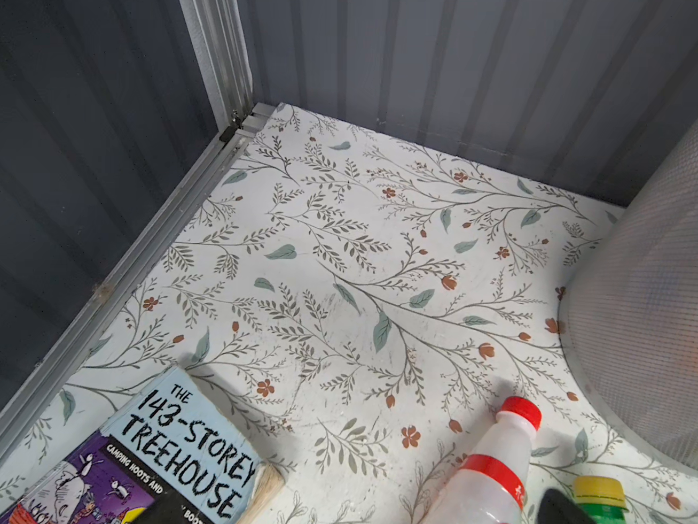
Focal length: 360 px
1. If the camera photo were rotated 180 degrees, which side of the green bottle at x=598, y=491 would the book appear on: left or right?
A) right
B) left
A
2. If a rail moved the gripper sideways until it reached the green bottle at x=598, y=491, would it carry the gripper left or right in the camera image?
A) left
B) right
B
3. The book gets reached by a sideways scan starting at the image centre if the scan goes which way, right or left?
A) right
B) left
B
